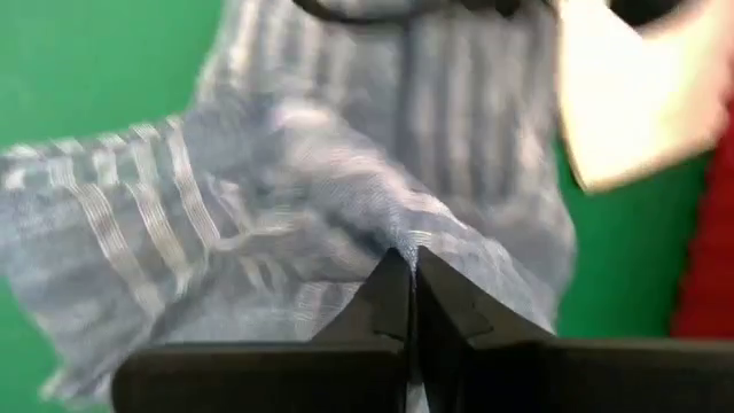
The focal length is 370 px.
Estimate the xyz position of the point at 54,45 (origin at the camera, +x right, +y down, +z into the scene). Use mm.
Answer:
(-166, -86, 195)

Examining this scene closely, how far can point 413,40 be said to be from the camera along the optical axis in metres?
0.23

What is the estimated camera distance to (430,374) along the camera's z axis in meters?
0.08

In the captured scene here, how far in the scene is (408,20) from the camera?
225 millimetres

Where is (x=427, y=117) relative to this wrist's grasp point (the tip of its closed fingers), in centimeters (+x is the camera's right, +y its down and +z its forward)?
(2.6, -7.2, 11.4)

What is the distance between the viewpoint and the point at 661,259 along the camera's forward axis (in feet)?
0.97

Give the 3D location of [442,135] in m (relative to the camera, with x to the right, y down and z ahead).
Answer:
(0.045, -0.043, 0.225)

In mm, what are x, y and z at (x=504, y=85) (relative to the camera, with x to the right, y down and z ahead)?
(89, -79, 240)

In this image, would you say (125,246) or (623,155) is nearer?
(125,246)

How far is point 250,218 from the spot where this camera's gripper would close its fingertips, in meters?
0.11

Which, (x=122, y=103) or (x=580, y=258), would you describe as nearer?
(x=122, y=103)

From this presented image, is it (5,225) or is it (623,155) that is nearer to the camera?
(5,225)

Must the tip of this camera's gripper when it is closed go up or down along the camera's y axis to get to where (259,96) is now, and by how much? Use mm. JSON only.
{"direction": "up", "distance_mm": 79}

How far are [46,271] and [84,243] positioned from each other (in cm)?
2.2

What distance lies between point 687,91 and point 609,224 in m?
0.13

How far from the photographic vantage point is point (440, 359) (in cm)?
6.9

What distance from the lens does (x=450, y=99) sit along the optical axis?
227mm

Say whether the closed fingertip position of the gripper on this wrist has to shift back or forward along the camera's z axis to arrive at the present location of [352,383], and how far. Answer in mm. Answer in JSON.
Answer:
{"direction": "back", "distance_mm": 75}

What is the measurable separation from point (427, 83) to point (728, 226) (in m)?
0.25

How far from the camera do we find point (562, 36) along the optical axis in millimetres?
271

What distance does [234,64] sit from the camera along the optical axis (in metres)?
0.21

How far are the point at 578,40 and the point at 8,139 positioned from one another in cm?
36.6

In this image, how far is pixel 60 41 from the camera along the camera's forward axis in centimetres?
19.6

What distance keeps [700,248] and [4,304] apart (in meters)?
0.46
